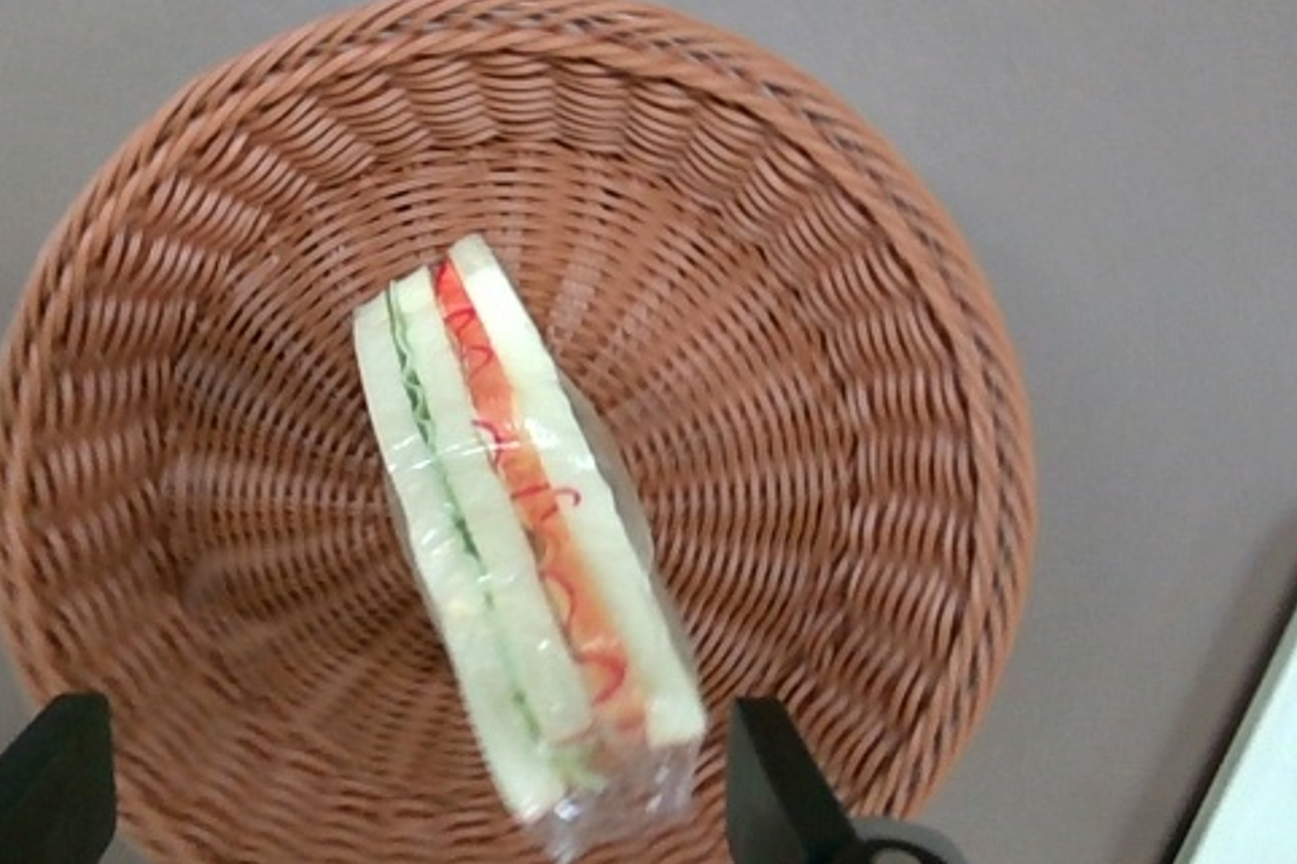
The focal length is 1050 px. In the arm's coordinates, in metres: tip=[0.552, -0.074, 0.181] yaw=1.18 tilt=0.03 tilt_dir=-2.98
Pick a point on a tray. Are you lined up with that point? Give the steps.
Tray: pixel (1284, 830)
Spot straight below the gripper: (458, 548)
Error right in the image ≈ 0.278 m
Error up in the image ≈ -0.134 m
Image right, in the arm's axes = (cos(yaw), sin(yaw)) = (cos(1.18), sin(1.18)) = (0.381, 0.925)
Image up, in the arm's axes = (-sin(yaw), cos(yaw)) = (-0.925, 0.381)
Move = error right · image right + error up · image up = 0.278 · (0.381, 0.925) + (-0.134) · (-0.925, 0.381) = (0.230, 0.206) m
New position = tip + move = (0.552, -0.074) + (0.230, 0.206) = (0.782, 0.132) m
Distance to move = √(0.230² + 0.206²) = 0.309 m
Lined up (within 0.02 m)? 0.309 ≥ 0.02, so no
